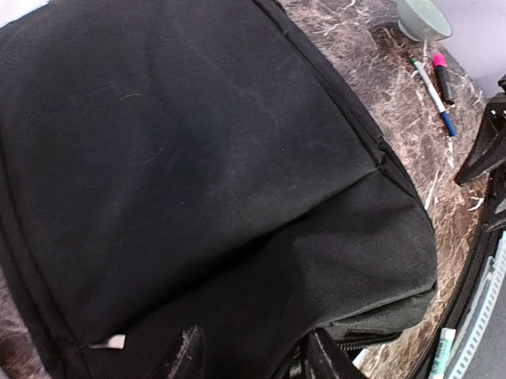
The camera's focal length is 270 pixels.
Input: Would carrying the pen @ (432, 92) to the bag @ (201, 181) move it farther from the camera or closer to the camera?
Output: Closer.
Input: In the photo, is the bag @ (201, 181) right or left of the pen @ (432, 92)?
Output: Left.
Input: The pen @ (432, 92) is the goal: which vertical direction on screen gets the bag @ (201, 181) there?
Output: Up.
